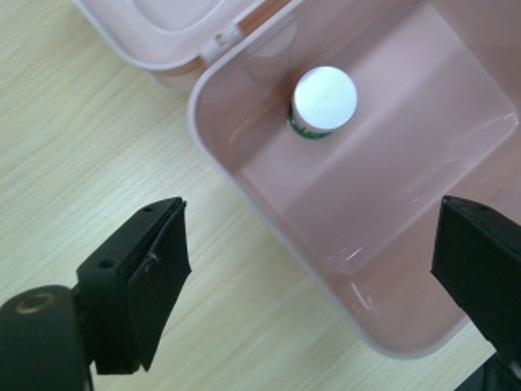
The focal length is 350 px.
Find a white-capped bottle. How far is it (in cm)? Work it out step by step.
Position in the image: (324, 100)
Edge pixels: (298, 80), (342, 124)
Span in the image = sqrt((342 - 298)^2 + (124 - 80)^2) = 62 px
Actual span ≈ 3.9 cm
Distance = focal length * actual span / span in the image = 350 * 3.9 / 62 = 22.0 cm
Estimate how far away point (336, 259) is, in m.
0.282
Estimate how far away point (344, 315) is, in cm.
15.3
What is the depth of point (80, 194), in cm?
27.0
